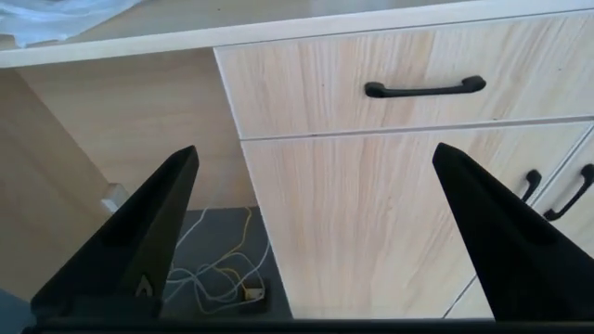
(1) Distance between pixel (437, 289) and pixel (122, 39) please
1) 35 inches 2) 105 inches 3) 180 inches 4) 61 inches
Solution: 1
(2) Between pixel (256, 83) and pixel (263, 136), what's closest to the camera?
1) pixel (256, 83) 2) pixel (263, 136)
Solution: 1
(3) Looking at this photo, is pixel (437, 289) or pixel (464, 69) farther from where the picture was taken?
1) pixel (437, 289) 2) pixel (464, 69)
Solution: 1
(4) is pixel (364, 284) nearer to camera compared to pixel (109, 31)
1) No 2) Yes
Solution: 1
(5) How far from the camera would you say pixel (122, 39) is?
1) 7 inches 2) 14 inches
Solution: 2
